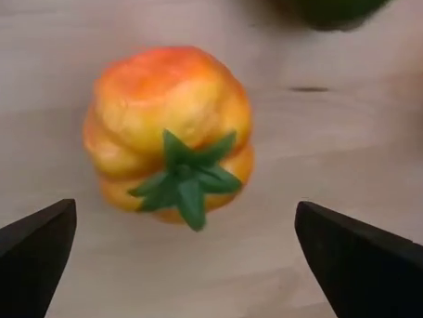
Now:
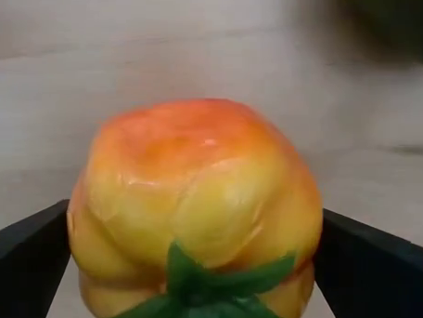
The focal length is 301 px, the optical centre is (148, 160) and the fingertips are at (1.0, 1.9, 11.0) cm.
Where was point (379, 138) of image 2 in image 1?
[289, 79]
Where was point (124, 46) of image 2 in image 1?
[96, 10]
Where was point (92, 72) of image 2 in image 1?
[71, 30]
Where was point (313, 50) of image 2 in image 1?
[238, 15]
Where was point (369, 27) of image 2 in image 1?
[277, 0]
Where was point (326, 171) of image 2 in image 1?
[252, 105]
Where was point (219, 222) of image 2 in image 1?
[190, 118]
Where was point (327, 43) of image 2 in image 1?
[248, 10]
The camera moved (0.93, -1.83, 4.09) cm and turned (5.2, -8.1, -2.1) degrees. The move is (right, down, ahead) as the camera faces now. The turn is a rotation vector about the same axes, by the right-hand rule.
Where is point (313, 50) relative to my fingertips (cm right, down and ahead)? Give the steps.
In image 1: (238, 15)
Lens distortion: small
Corrected for the turn = (238, 15) rotated by (-5.2, 8.1, 2.1) degrees = (287, 45)
Disparity in x = 287 − 313 = -26 px
Pixels from centre = 287 − 148 = 139 px
Depth = (focal length × move right − pixels from centre × move ahead) / disparity = (301 × 0.93 − 139 × 4.09) / (-26) = (279.93 − 568.51) / (-26) = -288.58 / (-26) = 11.1 cm
Right of the camera = (x − centre x) × depth / focal length = (313 − 148) × 11.1 / 301 = 6.1 cm
Down from the camera = (y − centre y) × depth / focal length = (50 − 160) × 11.1 / 301 = -4.1 cm
Offset = (right, down, depth) − fingertips = (6.1, -4.1, 11.1) − (1.0, 1.9, 11.0) = (5.1, -6.0, 0.1) cm
Would the fingertips close on that exact spot? no
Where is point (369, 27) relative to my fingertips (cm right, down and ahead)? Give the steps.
In image 1: (277, 0)
Lens distortion: small
Corrected for the turn = (277, 0) rotated by (-5.2, 8.1, 2.1) degrees = (329, 29)
Disparity in x = 329 − 369 = -40 px
Pixels from centre = 329 − 148 = 181 px
Depth = (focal length × move right − pixels from centre × move ahead) / disparity = (301 × 0.93 − 181 × 4.09) / (-40) = (279.93 − 740.29) / (-40) = -460.36 / (-40) = 11.5 cm
Right of the camera ≈ 8.6 cm
Down from the camera ≈ -5.1 cm
Offset = (right, down, depth) − fingertips = (8.6, -5.1, 11.5) − (1.0, 1.9, 11.0) = (7.6, -7.0, 0.5) cm
Would the fingertips close on that exact spot? no
